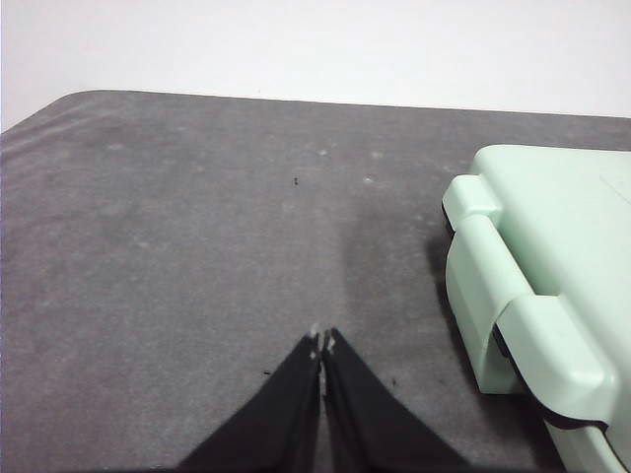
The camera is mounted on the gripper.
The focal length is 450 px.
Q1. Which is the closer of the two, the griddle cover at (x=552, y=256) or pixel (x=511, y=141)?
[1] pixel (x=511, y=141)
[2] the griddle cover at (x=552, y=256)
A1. [2] the griddle cover at (x=552, y=256)

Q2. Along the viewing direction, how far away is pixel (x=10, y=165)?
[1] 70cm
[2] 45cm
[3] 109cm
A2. [2] 45cm

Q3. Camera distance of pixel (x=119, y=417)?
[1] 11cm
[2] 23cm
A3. [2] 23cm

